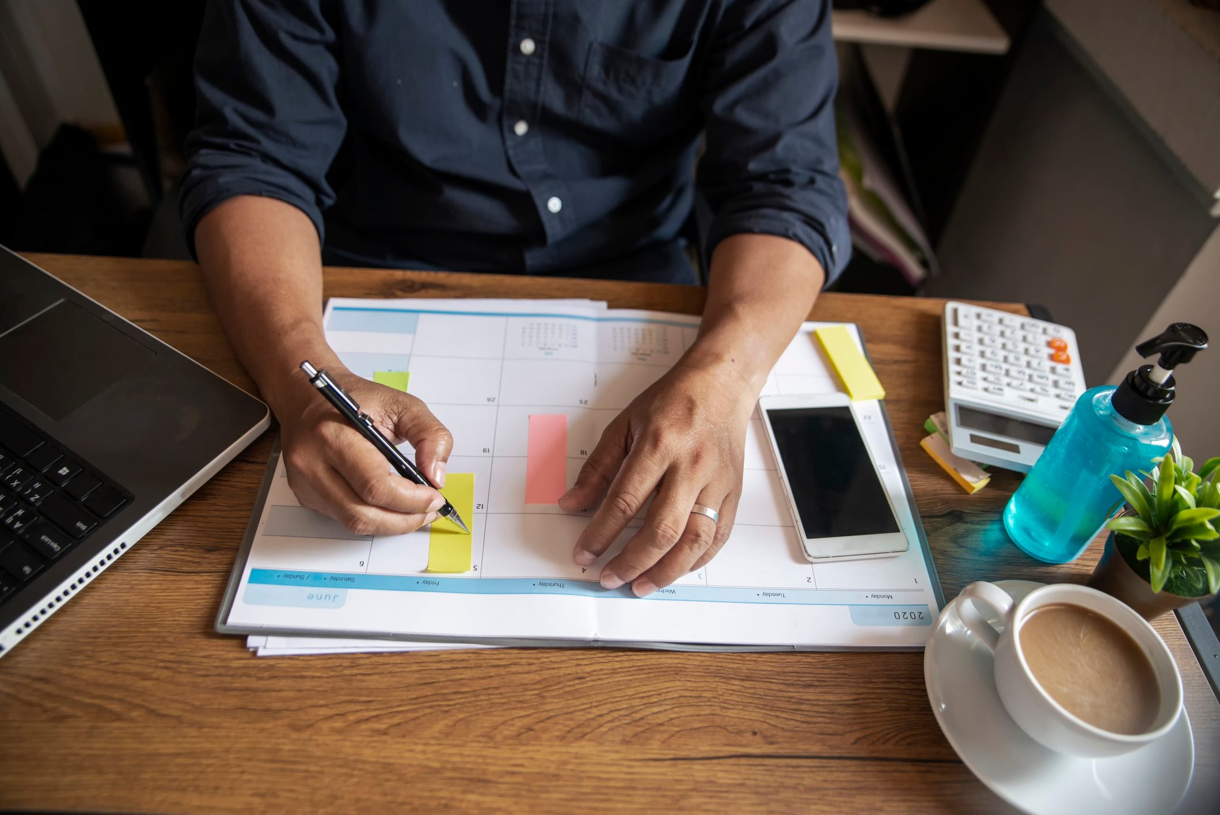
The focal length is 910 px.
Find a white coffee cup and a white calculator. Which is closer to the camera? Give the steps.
White coffee cup: at (1034, 697), depth ≈ 45.4 cm
White calculator: at (1007, 383), depth ≈ 66.1 cm
Compare the depths: 45.4 < 66.1
Answer: white coffee cup
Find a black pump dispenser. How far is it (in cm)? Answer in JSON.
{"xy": [1158, 376], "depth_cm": 49.2}
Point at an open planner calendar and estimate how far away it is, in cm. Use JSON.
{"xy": [520, 523], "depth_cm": 55.9}
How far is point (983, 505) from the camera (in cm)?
60.5
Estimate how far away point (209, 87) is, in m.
0.686
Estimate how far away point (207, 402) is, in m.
0.591
